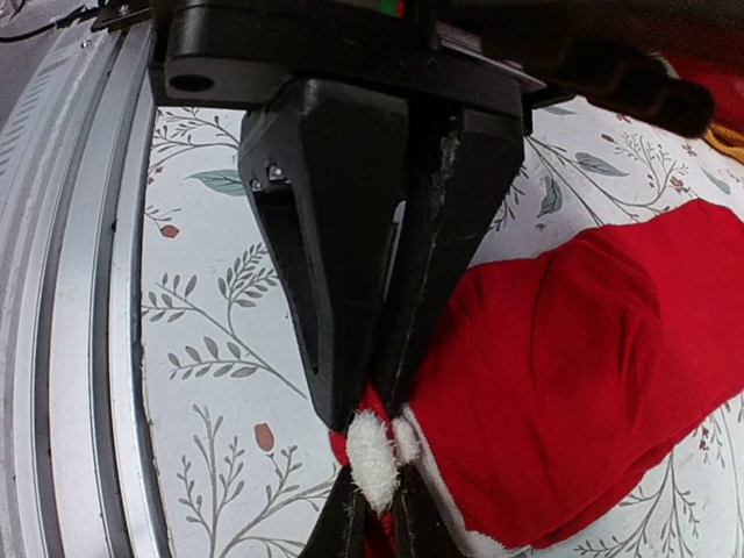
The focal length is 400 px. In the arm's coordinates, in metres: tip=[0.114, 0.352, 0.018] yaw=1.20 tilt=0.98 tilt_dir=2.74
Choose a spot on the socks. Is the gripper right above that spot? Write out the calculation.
Socks: pixel (546, 384)
Spot straight below the gripper: (379, 479)
Gap right in the image ~ 0.049 m
Gap up in the image ~ 0.023 m
Image right, in the arm's axes = (cos(yaw), sin(yaw)) = (cos(1.20), sin(1.20)) = (0.362, 0.932)
Image up, in the arm's axes = (-sin(yaw), cos(yaw)) = (-0.932, 0.362)
Move = gap right * image right + gap up * image up = 0.049 * (0.362, 0.932) + 0.023 * (-0.932, 0.362) = (-0.004, 0.054) m
Goal = tip + move = (0.114, 0.352) + (-0.004, 0.054) = (0.110, 0.406) m
Distance to move = sqrt((-0.004)**2 + 0.054**2) = 0.054 m
Lined up (within 0.02 m)? 0.054 >= 0.02, so no
